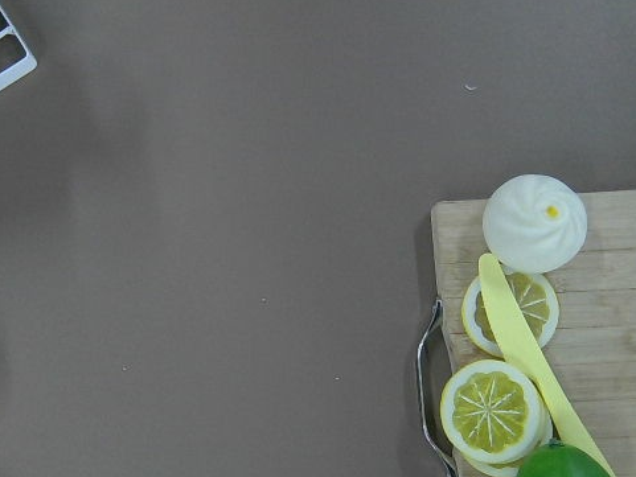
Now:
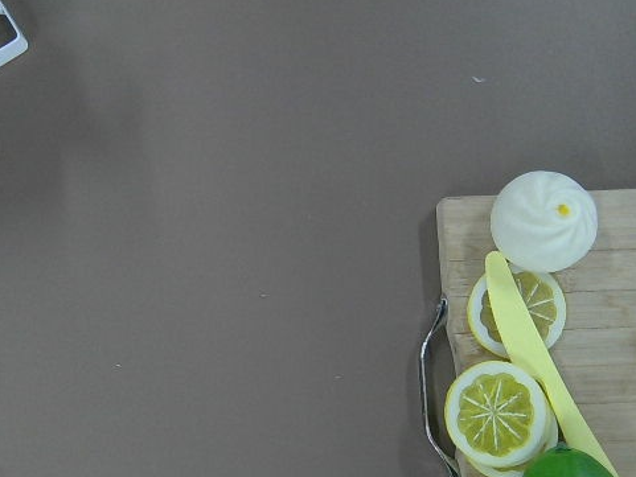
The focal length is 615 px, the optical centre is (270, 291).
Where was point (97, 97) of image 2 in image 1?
[102, 111]
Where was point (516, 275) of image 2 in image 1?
[509, 276]
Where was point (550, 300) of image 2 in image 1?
[543, 300]
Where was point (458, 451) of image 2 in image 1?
[454, 448]
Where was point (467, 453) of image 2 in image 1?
[463, 451]
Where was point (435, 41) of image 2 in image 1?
[428, 51]
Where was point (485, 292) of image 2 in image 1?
[479, 293]
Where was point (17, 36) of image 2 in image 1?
[26, 55]
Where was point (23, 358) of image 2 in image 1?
[33, 363]
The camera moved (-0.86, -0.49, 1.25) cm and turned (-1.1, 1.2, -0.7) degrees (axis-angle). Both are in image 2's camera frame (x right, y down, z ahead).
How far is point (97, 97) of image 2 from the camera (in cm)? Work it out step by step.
Same point in image 1: (102, 111)
Lens distortion: small
With the camera's turn undone = (102, 111) rotated by (1.1, -1.2, 0.7) degrees = (89, 95)
Disparity in x = 89 - 97 = -8 px, too small to triangulate
Depth by eye ≈ 40.9 cm
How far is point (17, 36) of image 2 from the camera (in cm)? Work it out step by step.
Same point in image 1: (26, 55)
Lens distortion: small
With the camera's turn undone = (26, 55) rotated by (1.1, -1.2, 0.7) degrees = (12, 36)
Disparity in x = 12 - 17 = -5 px, too small to triangulate
Depth by eye ≈ 40.2 cm
